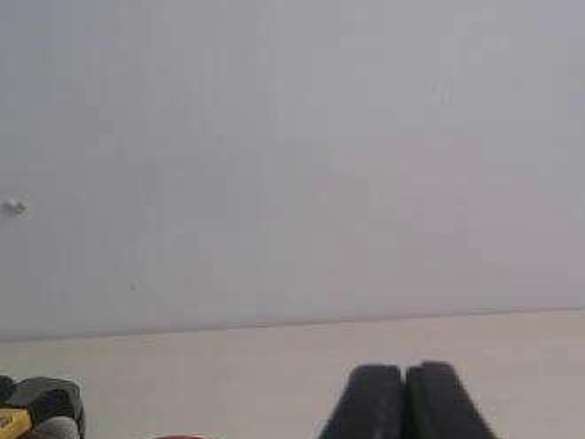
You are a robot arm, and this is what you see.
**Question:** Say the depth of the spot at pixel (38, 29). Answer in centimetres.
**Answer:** 70

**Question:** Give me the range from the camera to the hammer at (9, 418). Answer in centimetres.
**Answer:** 61

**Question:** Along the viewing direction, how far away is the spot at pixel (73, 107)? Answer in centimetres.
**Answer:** 72

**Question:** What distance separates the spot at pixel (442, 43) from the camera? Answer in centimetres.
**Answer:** 63

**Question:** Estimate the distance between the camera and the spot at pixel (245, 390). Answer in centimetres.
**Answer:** 65

